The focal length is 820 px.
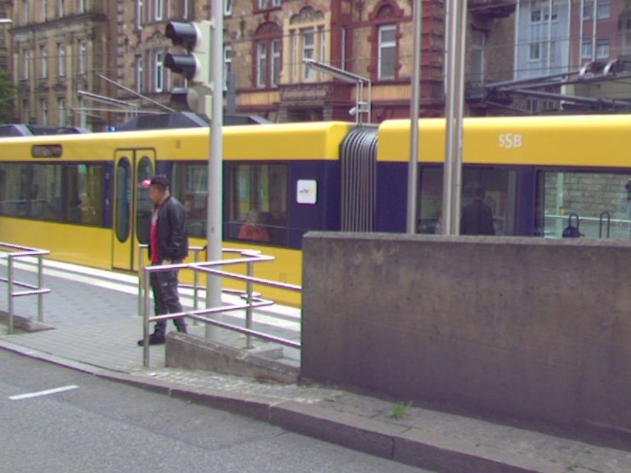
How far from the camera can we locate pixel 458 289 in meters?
4.94

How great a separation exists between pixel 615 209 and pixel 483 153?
2588 mm

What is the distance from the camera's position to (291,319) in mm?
10596

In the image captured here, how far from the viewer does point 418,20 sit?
5339mm

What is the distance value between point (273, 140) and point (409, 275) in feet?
21.9

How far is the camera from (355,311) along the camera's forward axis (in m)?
10.4

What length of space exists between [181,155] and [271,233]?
2761 mm

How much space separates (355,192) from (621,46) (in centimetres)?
2112

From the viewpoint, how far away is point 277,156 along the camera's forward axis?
38.0 feet

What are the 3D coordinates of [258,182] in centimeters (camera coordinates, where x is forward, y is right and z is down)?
(1593, -102, -101)

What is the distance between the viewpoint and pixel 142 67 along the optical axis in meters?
46.3

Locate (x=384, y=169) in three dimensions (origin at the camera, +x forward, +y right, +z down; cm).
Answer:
(998, 86, -80)

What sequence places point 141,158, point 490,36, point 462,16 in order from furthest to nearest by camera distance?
point 490,36, point 141,158, point 462,16

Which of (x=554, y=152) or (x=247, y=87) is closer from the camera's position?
(x=554, y=152)

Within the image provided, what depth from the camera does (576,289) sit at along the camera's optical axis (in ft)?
14.1

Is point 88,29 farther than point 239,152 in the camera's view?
Yes

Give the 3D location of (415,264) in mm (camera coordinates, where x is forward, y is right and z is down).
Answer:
(5211, 647, 173)

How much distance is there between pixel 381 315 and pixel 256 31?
3196 cm

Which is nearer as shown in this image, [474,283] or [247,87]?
[474,283]

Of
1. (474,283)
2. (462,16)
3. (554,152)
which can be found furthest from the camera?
(554,152)

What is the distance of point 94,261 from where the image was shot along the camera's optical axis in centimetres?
1591

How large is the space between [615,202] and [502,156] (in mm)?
2596

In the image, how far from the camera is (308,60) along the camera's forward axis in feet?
69.4
